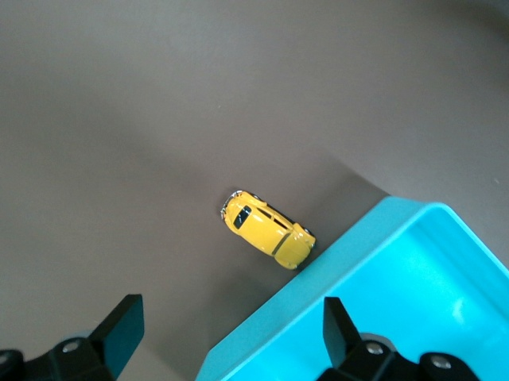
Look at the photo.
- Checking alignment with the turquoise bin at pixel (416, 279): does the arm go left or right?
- right
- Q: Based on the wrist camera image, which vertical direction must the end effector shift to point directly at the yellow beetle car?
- up
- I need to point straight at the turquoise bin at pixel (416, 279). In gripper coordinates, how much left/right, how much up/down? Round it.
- 20 cm right, 7 cm down
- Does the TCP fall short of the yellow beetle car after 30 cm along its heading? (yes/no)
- no
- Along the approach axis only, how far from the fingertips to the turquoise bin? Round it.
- 19 cm
